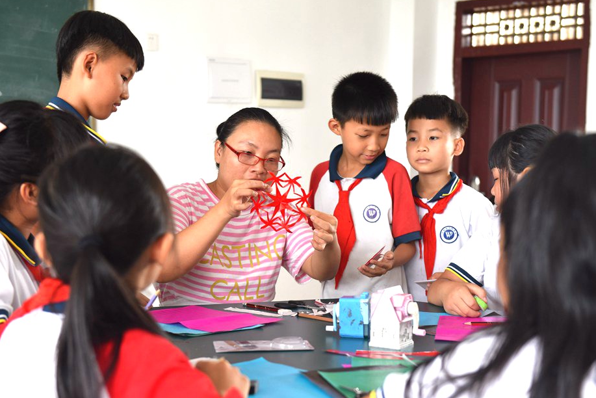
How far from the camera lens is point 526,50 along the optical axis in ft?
16.3

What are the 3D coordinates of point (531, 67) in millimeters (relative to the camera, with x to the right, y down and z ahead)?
(1762, -994, 5055)

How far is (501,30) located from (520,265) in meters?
4.53

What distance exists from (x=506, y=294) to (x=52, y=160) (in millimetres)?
1038

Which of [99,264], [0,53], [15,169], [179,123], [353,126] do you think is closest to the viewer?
[99,264]

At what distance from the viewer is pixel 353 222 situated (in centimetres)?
264

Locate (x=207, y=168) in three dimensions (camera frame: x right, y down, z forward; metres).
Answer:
(-0.57, -0.19, 4.26)

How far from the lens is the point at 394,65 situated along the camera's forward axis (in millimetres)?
5313

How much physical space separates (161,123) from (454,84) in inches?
93.4

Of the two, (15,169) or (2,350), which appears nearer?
(2,350)

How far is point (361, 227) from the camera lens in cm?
264

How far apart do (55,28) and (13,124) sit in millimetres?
2345

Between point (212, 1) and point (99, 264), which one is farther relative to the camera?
point (212, 1)

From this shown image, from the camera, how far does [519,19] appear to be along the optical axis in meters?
4.96

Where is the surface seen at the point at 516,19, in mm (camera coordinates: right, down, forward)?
(1621, -1334, 4974)

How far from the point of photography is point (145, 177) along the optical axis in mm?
1021

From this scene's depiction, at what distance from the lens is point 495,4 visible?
498cm

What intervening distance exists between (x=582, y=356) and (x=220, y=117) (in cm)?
365

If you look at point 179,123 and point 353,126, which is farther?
point 179,123

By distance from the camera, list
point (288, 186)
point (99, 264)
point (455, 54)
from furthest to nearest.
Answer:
point (455, 54)
point (288, 186)
point (99, 264)

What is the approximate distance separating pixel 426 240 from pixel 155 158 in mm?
1977

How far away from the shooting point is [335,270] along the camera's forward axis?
235cm

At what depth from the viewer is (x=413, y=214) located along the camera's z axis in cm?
261
